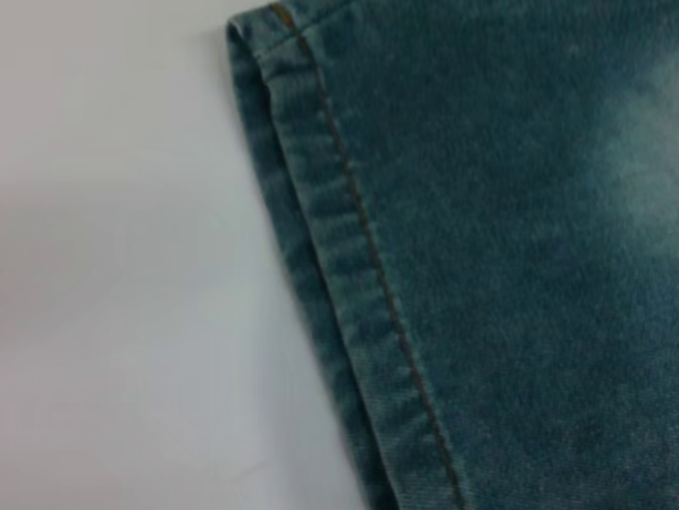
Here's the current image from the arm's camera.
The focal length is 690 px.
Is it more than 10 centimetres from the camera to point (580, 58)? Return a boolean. true
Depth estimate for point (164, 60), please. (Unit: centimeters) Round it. about 21 centimetres
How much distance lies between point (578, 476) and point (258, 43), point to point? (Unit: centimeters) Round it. about 15 centimetres
